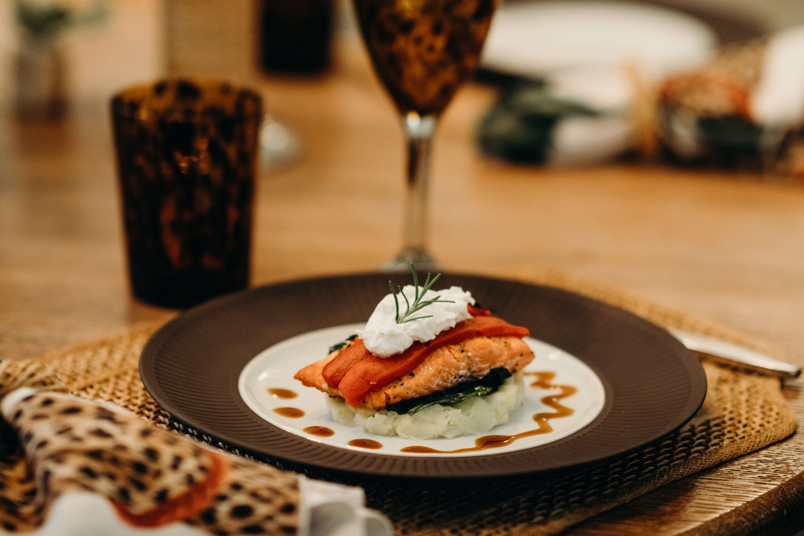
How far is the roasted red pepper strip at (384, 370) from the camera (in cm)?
86.3
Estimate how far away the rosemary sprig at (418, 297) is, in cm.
87.3
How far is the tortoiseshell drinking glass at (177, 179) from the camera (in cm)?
100.4
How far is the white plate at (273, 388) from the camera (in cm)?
89.2
